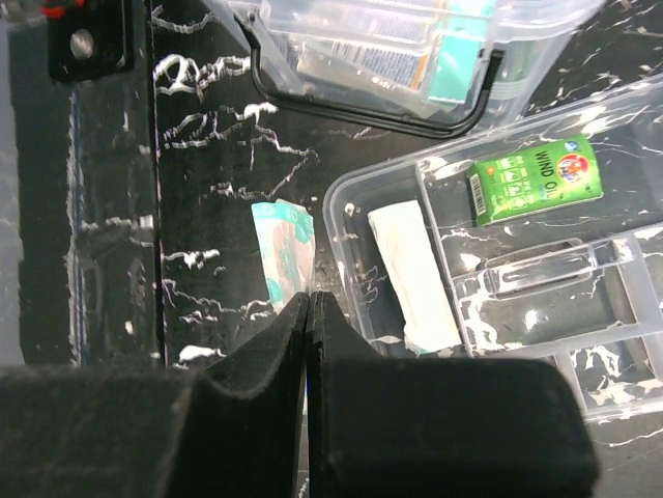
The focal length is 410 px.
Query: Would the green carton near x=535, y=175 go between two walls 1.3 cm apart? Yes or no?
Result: No.
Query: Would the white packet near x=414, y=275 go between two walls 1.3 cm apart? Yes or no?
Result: No.
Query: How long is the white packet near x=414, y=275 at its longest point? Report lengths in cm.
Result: Around 8.8 cm.
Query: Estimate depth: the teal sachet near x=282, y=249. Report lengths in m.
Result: Around 0.147 m.
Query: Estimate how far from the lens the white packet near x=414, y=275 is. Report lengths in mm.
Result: Around 233 mm.
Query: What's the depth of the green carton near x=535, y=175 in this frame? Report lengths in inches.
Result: Around 8.3 in.
